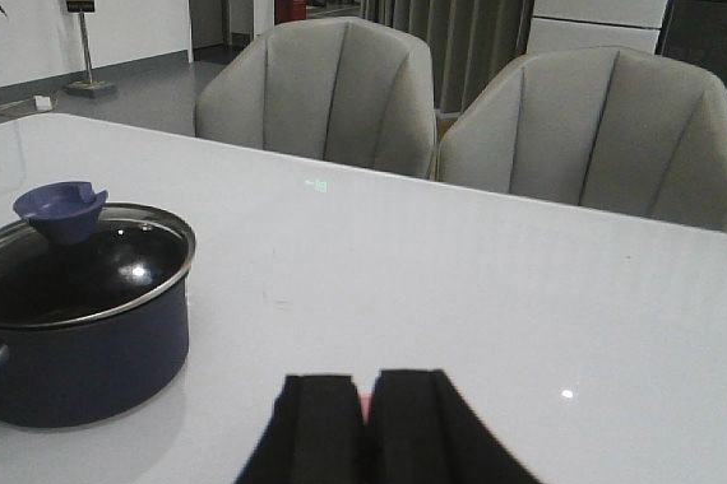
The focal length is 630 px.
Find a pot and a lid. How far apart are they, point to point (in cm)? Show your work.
Pot: at (66, 307), depth ≈ 42.7 cm
Lid: at (18, 279), depth ≈ 46.0 cm
Offset across the image ≈ 5.3 cm
Depth offset = 46.0 - 42.7 = 3.3 cm
Total distance = √(offset across the image² + depth offset²) = √(5.3² + 3.3²) = 6.2 cm
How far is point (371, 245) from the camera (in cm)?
71.9
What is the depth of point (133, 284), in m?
0.437
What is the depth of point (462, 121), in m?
1.092
